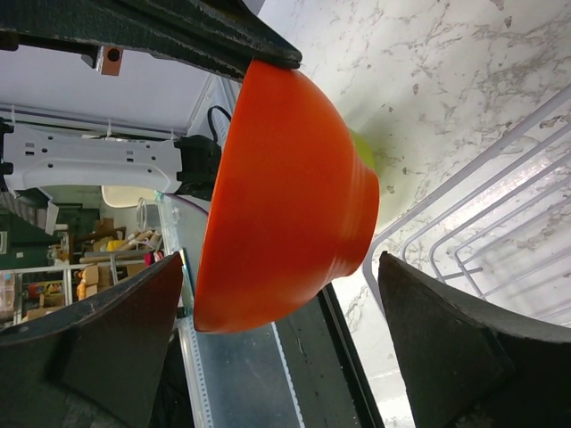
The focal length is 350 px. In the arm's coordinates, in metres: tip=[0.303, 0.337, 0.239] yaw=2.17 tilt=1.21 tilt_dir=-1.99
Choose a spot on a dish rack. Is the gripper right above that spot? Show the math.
Dish rack: at (494, 238)
Where the gripper would land: (503, 248)
Error right in the image ≈ -0.007 m
Error up in the image ≈ 0.008 m
Image right, in the arm's axes = (cos(yaw), sin(yaw)) = (cos(2.17), sin(2.17)) = (-0.564, 0.826)
Image up, in the arm's axes = (-sin(yaw), cos(yaw)) = (-0.826, -0.564)
Move = error right × image right + error up × image up = -0.007 × (-0.564, 0.826) + 0.008 × (-0.826, -0.564) = (-0.003, -0.010) m
New position = tip + move = (0.303, 0.337) + (-0.003, -0.010) = (0.300, 0.327) m
Length of the move = √((-0.003)² + (-0.010)²) = 0.010 m
Lined up (within 0.02 m)? 0.010 < 0.02, so yes
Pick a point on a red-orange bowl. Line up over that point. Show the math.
Red-orange bowl: at (292, 218)
Where the gripper would land: (503, 248)
Error right in the image ≈ 0.042 m, after correcting for the viewing angle (in raw pixels, the point is left of the landing spot)
Error up in the image ≈ 0.016 m
Image right, in the arm's axes = (cos(yaw), sin(yaw)) = (cos(2.17), sin(2.17)) = (-0.564, 0.826)
Image up, in the arm's axes = (-sin(yaw), cos(yaw)) = (-0.826, -0.564)
Move = error right × image right + error up × image up = 0.042 × (-0.564, 0.826) + 0.016 × (-0.826, -0.564) = (-0.037, 0.026) m
New position = tip + move = (0.303, 0.337) + (-0.037, 0.026) = (0.266, 0.363) m
Length of the move = √((-0.037)² + 0.026²) = 0.045 m
Lined up before moving (within 0.02 m)? 0.045 ≥ 0.02, so no
